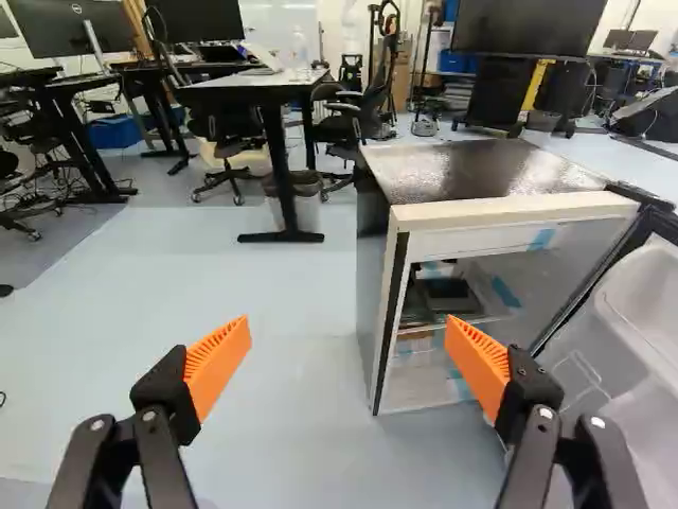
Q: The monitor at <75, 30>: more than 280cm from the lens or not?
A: no
